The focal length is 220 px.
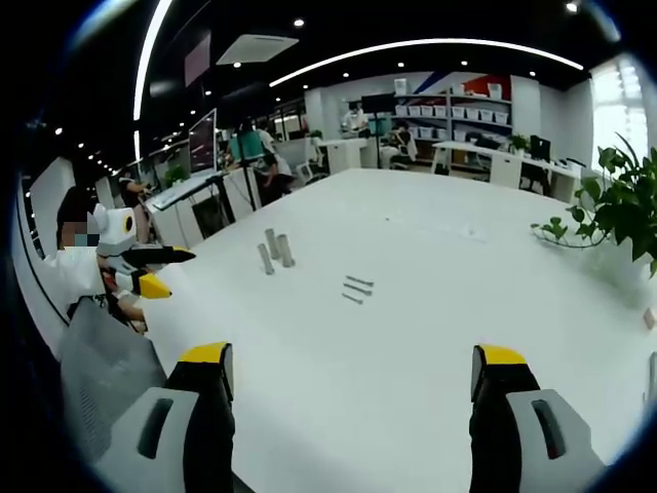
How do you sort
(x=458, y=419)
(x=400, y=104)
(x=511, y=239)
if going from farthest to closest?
(x=400, y=104)
(x=511, y=239)
(x=458, y=419)

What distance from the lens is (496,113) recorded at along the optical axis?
306.4 cm

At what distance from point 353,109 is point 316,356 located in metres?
5.91

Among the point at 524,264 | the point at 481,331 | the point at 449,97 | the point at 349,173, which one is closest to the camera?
the point at 481,331

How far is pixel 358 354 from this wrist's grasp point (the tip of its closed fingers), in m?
0.14

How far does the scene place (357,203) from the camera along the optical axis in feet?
2.25

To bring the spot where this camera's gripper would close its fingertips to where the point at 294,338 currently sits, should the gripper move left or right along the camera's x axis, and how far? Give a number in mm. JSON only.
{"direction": "left", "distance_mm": 69}

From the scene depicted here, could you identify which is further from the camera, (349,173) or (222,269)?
(349,173)

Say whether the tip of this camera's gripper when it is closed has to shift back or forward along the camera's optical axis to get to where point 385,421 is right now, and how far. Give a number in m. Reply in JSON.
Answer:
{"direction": "forward", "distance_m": 0.044}

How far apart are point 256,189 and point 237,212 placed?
36.1cm

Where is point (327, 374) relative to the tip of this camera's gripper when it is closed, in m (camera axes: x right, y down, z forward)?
(-0.020, 0.081, 0.101)

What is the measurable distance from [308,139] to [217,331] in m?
3.41

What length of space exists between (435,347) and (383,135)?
4355 mm

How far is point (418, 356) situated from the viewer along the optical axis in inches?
9.10

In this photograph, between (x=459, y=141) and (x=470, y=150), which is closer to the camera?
(x=470, y=150)

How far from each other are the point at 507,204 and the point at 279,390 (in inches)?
32.35

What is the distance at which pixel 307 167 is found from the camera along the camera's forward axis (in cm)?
258.6

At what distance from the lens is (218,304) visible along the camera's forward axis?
34.6cm

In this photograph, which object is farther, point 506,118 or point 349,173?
point 506,118

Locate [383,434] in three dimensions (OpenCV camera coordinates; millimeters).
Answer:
(41, 180, 156)

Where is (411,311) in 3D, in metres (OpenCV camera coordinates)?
(0.099, 0.086, 0.294)

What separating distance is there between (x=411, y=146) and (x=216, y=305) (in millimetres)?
4734

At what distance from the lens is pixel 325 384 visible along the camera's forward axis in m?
0.21

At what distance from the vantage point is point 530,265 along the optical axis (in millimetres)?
326

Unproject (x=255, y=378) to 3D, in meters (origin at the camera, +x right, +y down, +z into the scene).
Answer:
(-0.108, 0.157, 0.224)

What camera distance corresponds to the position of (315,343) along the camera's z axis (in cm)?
26.8

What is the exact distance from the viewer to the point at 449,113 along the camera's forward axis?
3.75 m
